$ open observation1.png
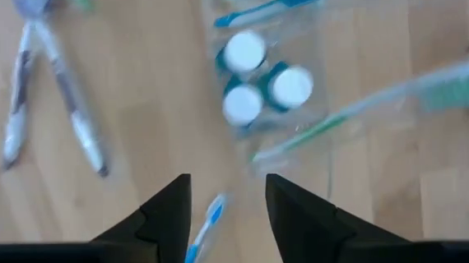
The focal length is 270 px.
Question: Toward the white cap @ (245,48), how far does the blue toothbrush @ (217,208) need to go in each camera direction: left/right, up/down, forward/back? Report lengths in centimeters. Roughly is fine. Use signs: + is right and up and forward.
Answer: (1, 12, -12)

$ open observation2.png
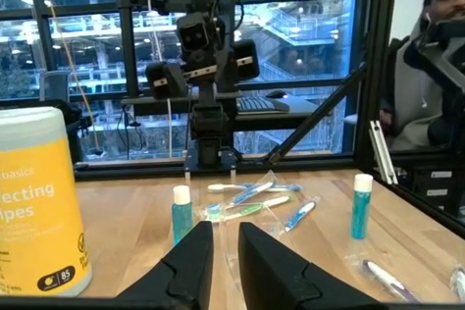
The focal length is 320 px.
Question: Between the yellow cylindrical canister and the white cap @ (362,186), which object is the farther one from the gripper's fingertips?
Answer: white cap

